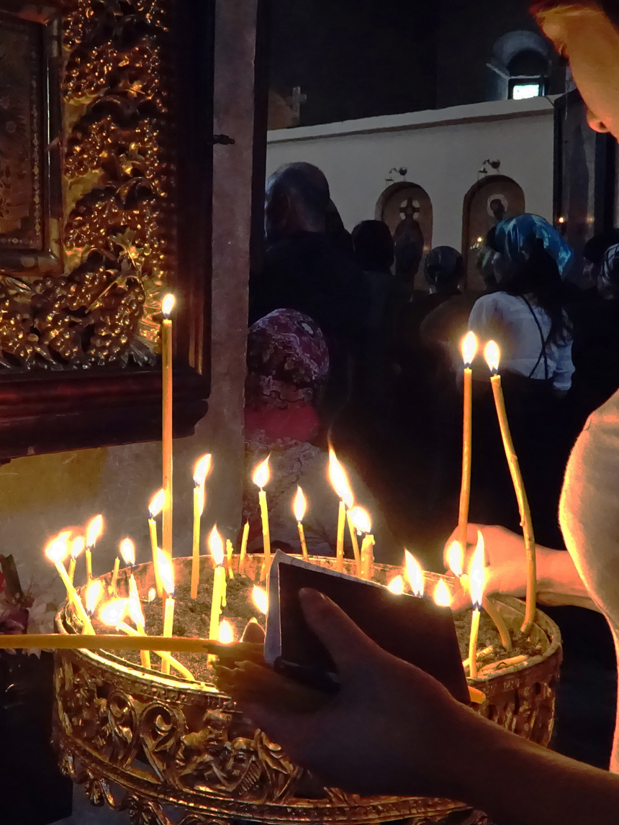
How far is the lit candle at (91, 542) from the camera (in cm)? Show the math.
Edge pixels: (101, 514), (88, 580)
Physical size ≈ 8.6 cm
Apparent size = √((101 - 88)² + (580 - 514)²) = 67 px
Focal length ≈ 1020 px
Distance = focal length × physical size / apparent size = 1020 × 8.6 / 67 = 130.9 cm
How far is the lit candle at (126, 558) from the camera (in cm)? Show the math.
Edge pixels: (128, 537), (116, 587)
Physical size ≈ 6.8 cm
Apparent size = √((128 - 116)² + (587 - 537)²) = 51 px
Distance = focal length × physical size / apparent size = 1020 × 6.8 / 51 = 136.0 cm
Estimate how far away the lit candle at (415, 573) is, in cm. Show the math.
Edge pixels: (405, 549), (422, 596)
Physical size ≈ 5.8 cm
Apparent size = √((422 - 405)² + (596 - 549)²) = 50 px
Distance = focal length × physical size / apparent size = 1020 × 5.8 / 50 = 118.3 cm
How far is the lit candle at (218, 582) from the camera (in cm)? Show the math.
Edge pixels: (215, 525), (215, 640)
Physical size ≈ 13.1 cm
Apparent size = 640 - 525 = 115 px
Distance = focal length × physical size / apparent size = 1020 × 13.1 / 115 = 116.2 cm
